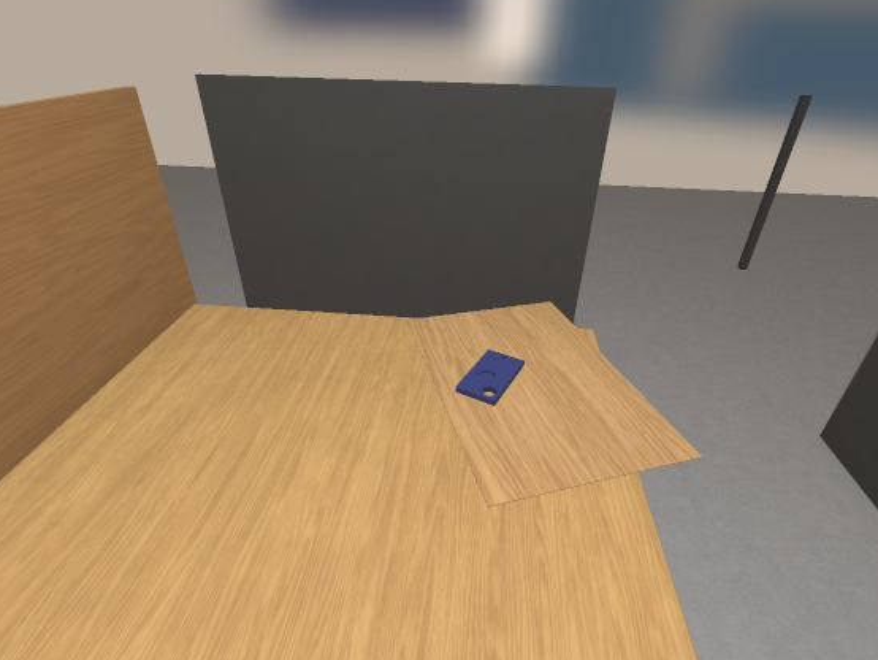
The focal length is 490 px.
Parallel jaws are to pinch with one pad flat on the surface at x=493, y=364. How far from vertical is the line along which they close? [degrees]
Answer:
1 deg.
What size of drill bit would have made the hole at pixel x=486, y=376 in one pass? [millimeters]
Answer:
40 mm.
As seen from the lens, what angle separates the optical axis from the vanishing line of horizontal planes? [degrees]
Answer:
32 deg.
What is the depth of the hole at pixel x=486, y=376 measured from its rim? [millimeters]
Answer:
5 mm.
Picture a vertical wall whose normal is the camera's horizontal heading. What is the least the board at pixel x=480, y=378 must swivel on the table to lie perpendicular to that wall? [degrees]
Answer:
29 deg.
